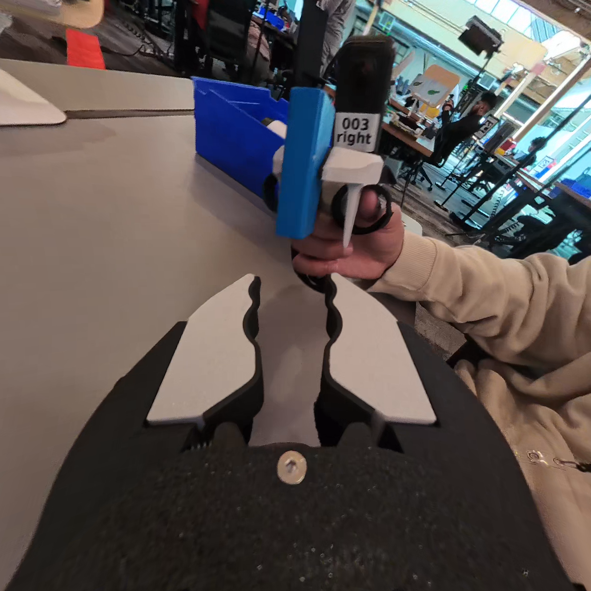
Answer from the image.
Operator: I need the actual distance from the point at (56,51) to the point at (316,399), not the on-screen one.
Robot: 329.5 centimeters
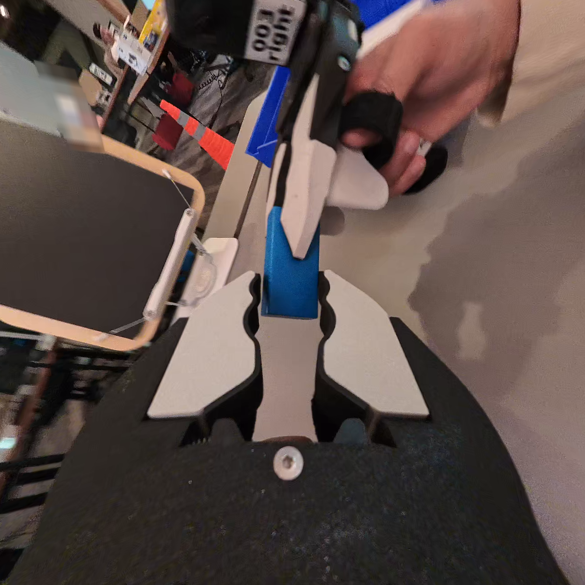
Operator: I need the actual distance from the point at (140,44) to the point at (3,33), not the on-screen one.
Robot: 595.4 centimeters
